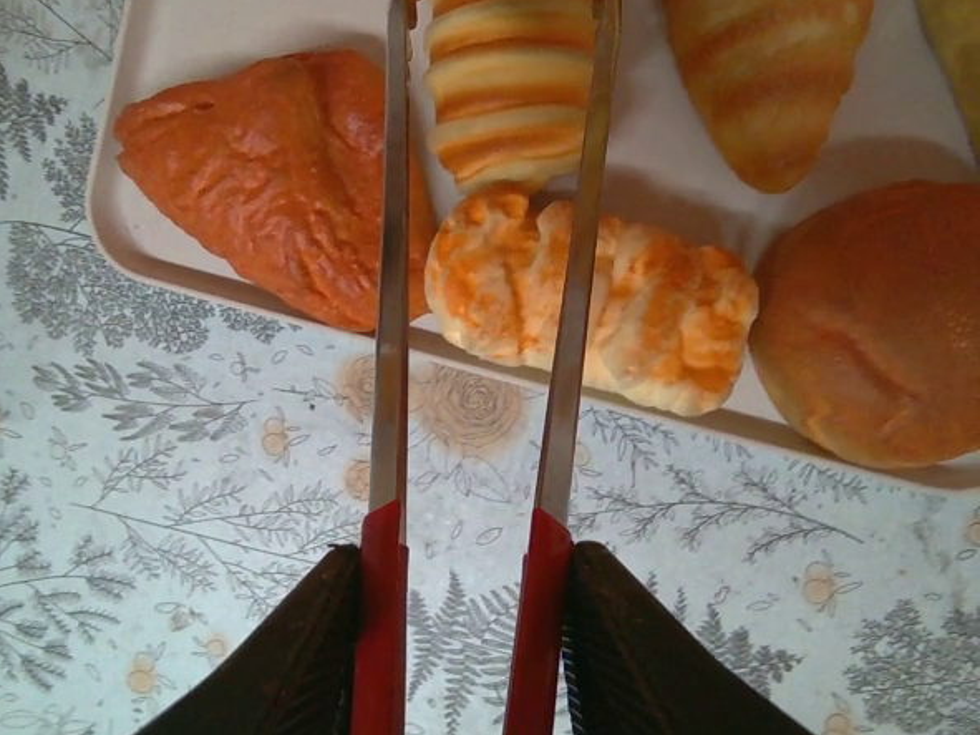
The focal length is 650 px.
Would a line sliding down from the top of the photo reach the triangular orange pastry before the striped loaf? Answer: no
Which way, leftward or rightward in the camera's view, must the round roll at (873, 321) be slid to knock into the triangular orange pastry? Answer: leftward
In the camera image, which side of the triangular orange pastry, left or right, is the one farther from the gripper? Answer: left
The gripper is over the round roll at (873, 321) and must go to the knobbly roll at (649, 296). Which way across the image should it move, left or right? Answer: left
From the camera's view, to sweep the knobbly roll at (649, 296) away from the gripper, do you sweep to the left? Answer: no
